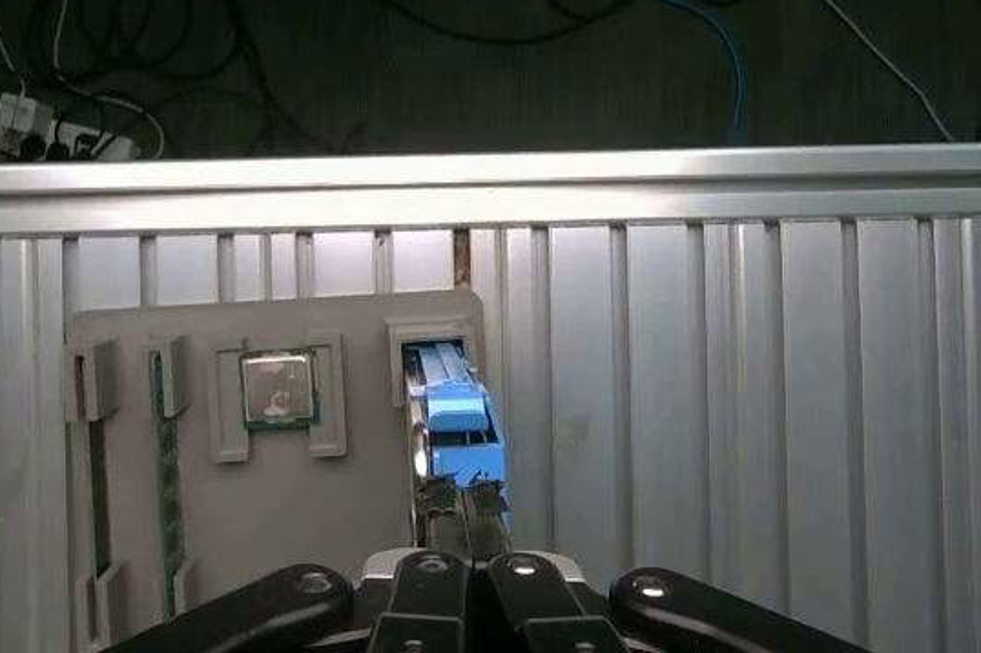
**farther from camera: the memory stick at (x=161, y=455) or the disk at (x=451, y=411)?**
The memory stick.

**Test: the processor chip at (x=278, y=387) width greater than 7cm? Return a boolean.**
False

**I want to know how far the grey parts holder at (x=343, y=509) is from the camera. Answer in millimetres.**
352mm.

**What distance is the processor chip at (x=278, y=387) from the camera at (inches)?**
13.4in.

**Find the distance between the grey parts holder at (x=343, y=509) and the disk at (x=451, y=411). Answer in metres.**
0.180m.

